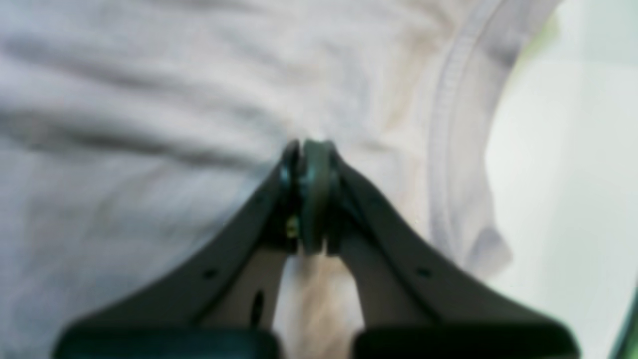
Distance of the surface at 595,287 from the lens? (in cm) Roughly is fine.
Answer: about 17 cm
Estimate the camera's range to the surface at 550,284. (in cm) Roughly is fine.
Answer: about 16 cm
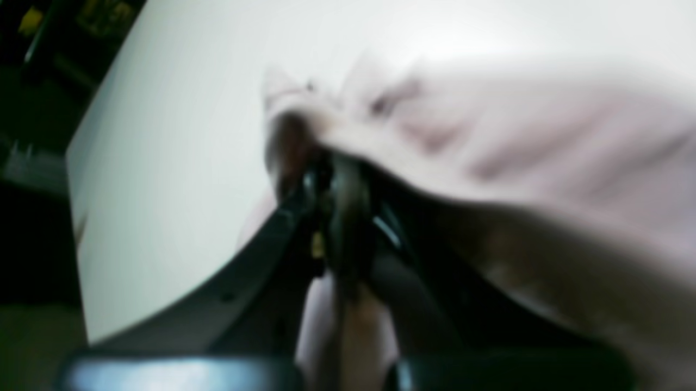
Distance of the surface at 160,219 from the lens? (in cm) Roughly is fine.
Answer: about 26 cm
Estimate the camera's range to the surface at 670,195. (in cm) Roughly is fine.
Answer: about 9 cm
